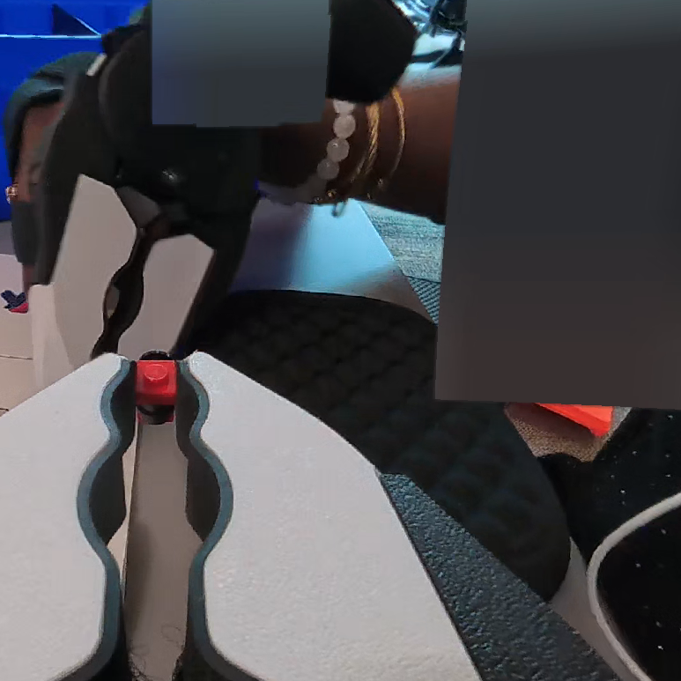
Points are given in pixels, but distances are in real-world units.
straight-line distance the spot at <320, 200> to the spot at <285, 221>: 4.2 inches
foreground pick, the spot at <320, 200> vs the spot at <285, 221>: the spot at <320, 200>
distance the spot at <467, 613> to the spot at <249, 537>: 1.0 inches
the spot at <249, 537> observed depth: 3.3 inches
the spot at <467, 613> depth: 3.1 inches
